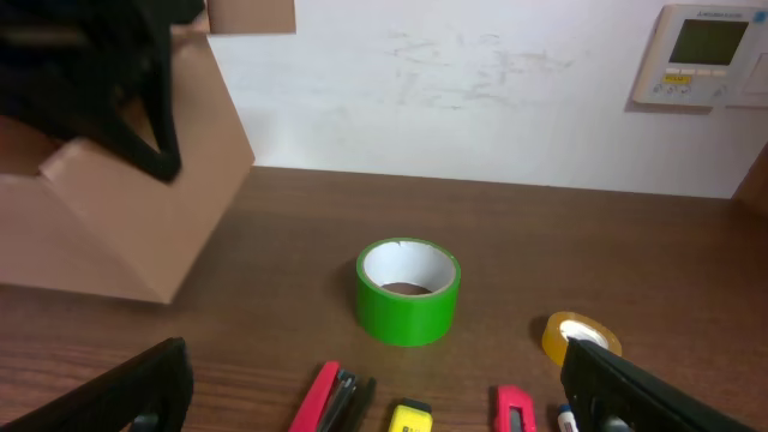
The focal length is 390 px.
Would the gripper have to move left or right to meet the yellow tape roll seen at (569, 324)?
right
How far would my fingertips travel in a straight line to get to the green tape roll seen at (406, 319)?
0.214 m
How far does the hand need to go straight ahead to be even with the yellow tape roll seen at (569, 324)?
0.187 m
depth of the cardboard box seen at (105, 229)
0.177 m
Which way, and how far, should the hand shift sideways to be centered on the cardboard box seen at (105, 229)?
0.127 m left
